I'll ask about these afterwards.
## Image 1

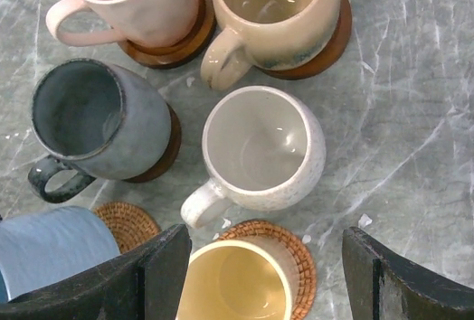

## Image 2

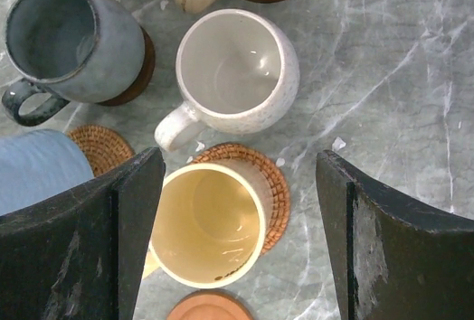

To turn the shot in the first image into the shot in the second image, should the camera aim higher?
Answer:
no
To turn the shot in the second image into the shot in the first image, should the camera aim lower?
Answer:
no
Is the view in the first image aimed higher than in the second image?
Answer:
yes
